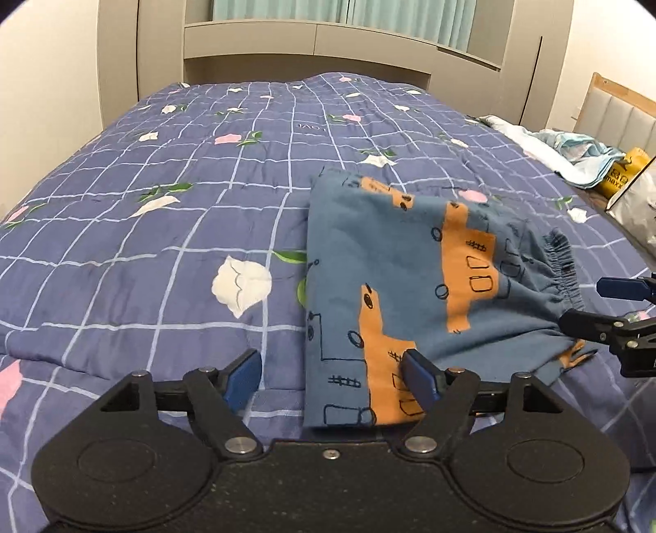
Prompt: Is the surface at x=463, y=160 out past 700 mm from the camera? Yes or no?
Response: No

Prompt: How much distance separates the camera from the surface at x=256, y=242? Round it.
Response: Estimated at 23 cm.

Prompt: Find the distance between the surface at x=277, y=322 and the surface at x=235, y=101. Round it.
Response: Estimated: 70 cm.

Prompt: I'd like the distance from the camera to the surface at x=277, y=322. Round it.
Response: Its depth is about 18 cm.

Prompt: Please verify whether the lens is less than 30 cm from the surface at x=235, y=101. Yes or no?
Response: No

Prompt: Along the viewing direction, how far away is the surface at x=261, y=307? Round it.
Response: Around 19 cm.

